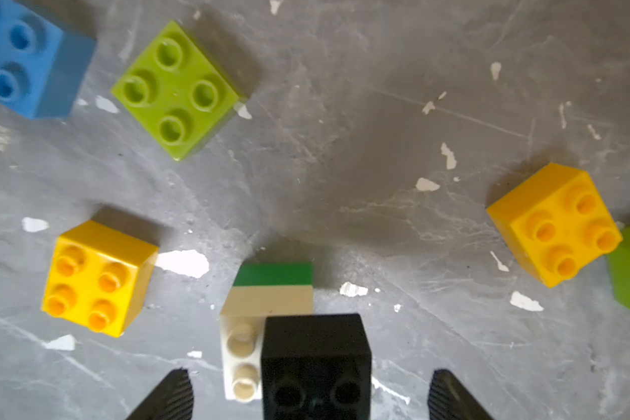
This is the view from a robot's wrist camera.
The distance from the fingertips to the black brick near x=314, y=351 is 1 centimeter.
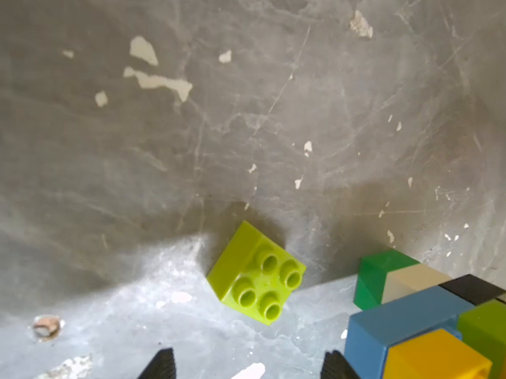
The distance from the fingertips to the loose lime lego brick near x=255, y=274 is 4 centimeters.
